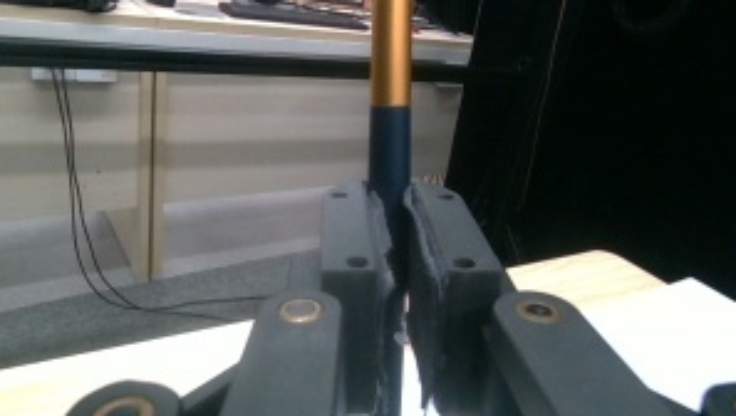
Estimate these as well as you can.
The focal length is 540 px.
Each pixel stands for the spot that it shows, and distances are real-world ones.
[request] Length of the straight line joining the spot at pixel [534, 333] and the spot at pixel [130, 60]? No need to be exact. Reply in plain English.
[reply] The direct distance between the spot at pixel [534, 333] and the spot at pixel [130, 60] works out to 0.96 m.
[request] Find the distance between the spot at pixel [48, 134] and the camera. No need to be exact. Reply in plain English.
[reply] The spot at pixel [48, 134] is at a depth of 1.19 m.
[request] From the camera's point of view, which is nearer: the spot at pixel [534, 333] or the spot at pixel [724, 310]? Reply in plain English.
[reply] When the spot at pixel [534, 333] and the spot at pixel [724, 310] are compared by distance to the camera, the closer is the spot at pixel [534, 333].
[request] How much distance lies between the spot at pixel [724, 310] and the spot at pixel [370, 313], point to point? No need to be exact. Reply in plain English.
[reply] The straight-line distance between the spot at pixel [724, 310] and the spot at pixel [370, 313] is 0.61 m.
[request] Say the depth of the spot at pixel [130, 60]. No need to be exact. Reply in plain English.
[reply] Relative to the camera, the spot at pixel [130, 60] sits at a depth of 0.88 m.
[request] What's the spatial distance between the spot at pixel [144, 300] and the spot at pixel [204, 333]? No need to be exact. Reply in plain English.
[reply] The distance from the spot at pixel [144, 300] to the spot at pixel [204, 333] is 1.20 m.
